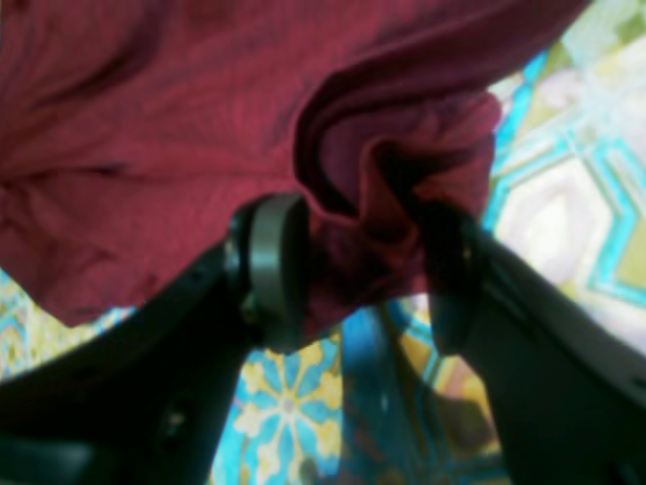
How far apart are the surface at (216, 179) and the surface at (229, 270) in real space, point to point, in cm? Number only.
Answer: 9.2
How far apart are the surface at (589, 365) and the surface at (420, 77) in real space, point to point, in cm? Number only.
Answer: 8.9
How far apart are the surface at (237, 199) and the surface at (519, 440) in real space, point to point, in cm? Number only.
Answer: 12.9
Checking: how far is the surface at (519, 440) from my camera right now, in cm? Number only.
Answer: 7.1
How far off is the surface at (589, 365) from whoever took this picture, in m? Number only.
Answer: 0.052
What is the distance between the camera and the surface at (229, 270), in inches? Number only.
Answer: 3.3
